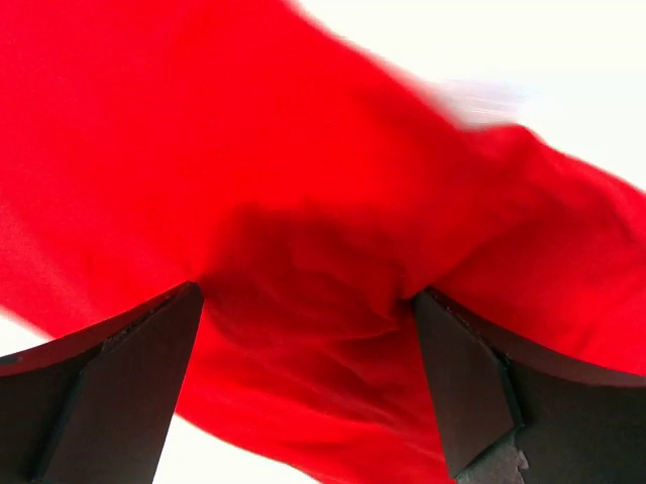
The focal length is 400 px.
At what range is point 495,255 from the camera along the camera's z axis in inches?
5.04

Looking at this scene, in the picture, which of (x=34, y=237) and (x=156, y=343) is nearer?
(x=156, y=343)

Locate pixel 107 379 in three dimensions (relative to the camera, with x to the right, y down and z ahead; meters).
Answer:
(-0.047, 0.028, 0.085)

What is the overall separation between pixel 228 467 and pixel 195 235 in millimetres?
148

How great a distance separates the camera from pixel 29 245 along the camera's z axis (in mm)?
156

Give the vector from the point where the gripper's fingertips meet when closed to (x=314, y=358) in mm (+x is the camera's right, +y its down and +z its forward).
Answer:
(3, 27, 7)

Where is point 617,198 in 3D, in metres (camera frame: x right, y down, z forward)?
(0.084, -0.014, 0.112)

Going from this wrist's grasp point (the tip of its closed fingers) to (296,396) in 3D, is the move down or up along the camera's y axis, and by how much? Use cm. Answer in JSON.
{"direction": "down", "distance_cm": 4.6}

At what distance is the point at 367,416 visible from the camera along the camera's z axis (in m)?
0.16

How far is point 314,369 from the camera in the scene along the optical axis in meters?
0.16

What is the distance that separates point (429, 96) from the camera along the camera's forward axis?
115mm

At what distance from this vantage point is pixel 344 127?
12.3 cm

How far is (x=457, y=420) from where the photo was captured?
0.331 ft

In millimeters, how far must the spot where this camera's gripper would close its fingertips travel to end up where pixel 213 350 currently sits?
47

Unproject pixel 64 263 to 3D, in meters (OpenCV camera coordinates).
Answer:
(-0.104, 0.006, 0.158)

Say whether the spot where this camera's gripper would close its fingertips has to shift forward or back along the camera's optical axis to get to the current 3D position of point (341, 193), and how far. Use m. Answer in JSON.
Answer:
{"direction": "back", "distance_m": 0.020}

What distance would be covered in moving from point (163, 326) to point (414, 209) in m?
0.08

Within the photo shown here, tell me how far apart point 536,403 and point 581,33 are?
0.309 feet

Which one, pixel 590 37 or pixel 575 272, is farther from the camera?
pixel 575 272

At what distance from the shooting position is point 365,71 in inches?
4.55

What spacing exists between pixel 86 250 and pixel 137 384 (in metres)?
0.08

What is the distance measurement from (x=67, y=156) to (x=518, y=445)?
0.531ft

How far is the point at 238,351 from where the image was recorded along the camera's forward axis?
0.16 meters

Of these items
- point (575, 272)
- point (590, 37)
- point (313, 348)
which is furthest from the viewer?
point (313, 348)

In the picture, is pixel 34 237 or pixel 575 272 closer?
pixel 575 272

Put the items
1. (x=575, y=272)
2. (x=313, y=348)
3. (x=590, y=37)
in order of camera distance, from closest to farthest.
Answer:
(x=590, y=37) → (x=575, y=272) → (x=313, y=348)

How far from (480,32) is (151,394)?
0.433 feet
